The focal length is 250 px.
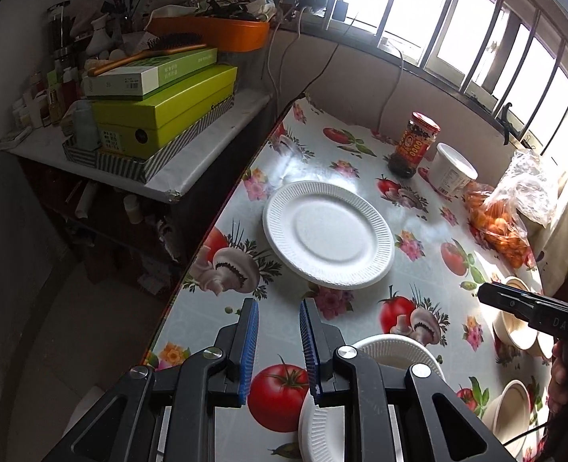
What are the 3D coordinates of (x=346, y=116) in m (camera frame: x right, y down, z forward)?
(0.177, -0.324, 0.626)

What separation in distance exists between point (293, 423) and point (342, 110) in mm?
694

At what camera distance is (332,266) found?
274 mm

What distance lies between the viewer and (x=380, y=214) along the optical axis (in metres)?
0.37

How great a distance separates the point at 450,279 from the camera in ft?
1.04

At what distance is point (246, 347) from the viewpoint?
0.08 meters

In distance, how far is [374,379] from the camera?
62 mm

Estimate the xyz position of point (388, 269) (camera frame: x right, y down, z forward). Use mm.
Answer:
(128, 46, 277)

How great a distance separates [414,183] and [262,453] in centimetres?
53.2

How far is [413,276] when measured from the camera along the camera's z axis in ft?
0.99

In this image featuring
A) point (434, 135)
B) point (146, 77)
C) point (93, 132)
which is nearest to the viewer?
point (146, 77)

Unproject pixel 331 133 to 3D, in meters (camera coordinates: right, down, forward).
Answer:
(0.107, -0.221, 0.516)

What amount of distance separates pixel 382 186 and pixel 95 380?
1.03 meters

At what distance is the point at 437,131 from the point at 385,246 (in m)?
0.28

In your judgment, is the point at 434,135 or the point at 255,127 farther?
the point at 255,127

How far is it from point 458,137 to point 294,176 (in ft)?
1.89

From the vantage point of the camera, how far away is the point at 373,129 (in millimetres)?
622

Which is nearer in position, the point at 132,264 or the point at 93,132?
the point at 93,132

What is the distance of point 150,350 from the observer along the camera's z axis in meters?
0.18

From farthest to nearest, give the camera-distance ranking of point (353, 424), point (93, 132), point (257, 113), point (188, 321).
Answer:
point (257, 113)
point (93, 132)
point (188, 321)
point (353, 424)

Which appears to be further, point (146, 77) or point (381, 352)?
point (146, 77)

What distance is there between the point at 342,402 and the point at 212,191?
0.45 m

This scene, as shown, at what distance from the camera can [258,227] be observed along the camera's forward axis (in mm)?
298
